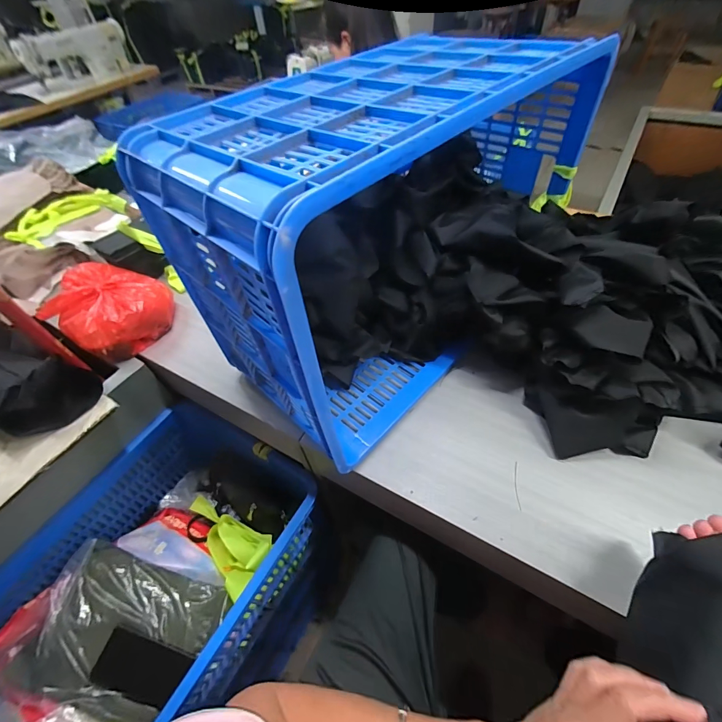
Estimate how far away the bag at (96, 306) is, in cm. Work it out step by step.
Endpoints: (65, 270), (162, 337)
Physical size: about 25.1 cm
Size in pixels = sqrt((162 - 65)^2 + (337 - 270)^2) = 118 px
Focal length: about 350 px
Depth = focal length * physical size / size in pixels = 350 * 25.1 / 118 = 74.4 cm
